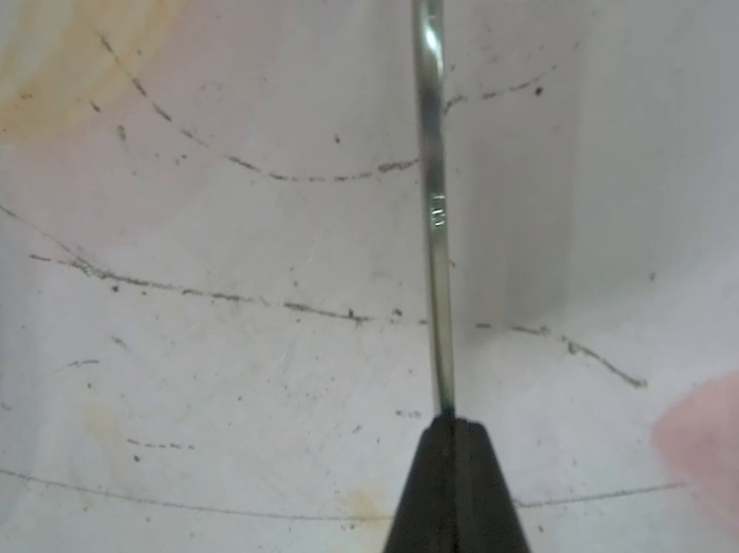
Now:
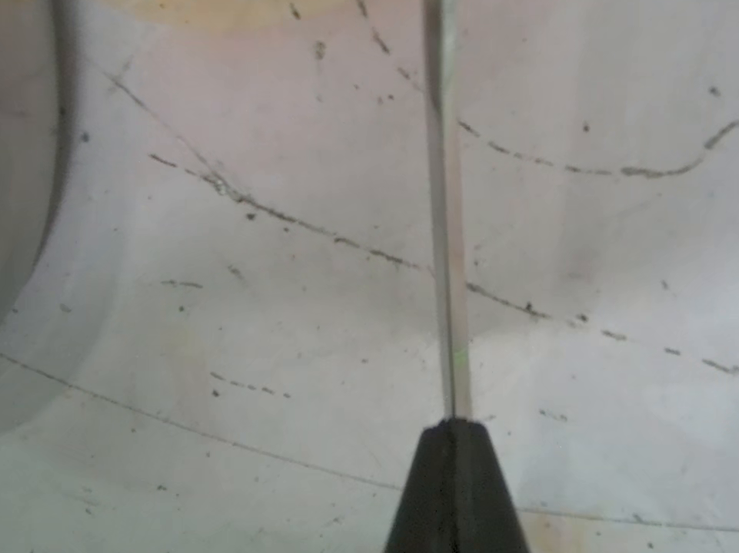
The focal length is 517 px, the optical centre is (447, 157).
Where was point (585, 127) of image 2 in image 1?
[337, 139]
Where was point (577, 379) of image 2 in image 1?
[415, 373]
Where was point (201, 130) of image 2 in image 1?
[59, 224]
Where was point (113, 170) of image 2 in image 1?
[8, 275]
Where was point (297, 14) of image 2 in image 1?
[98, 109]
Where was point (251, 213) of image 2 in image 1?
[114, 285]
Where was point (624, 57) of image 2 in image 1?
[344, 71]
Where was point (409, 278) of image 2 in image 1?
[249, 312]
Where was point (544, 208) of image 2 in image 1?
[331, 219]
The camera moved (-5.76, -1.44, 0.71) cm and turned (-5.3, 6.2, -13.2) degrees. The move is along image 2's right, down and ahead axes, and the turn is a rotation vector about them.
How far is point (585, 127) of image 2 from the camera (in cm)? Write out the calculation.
In image 1: (337, 139)
Lens distortion: small
With the camera's turn undone = (337, 139) rotated by (5.3, -6.2, 13.2) degrees = (289, 58)
Disparity in x = 289 − 585 = -296 px
Pixels from centre = 289 − 447 = -158 px
Depth = (focal length × move right − pixels from centre × move ahead) ÷ disparity = (517 × (-5.76) − (-158) × 0.71) ÷ (-296) = (-2977.92 − (-112.18)) ÷ (-296) = -2865.74 ÷ (-296) = 9.7 cm
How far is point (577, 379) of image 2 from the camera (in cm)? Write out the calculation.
In image 1: (415, 373)
Lens distortion: small, but non-square pixels can throw off triangulation
Depth ≈ 11.3 cm
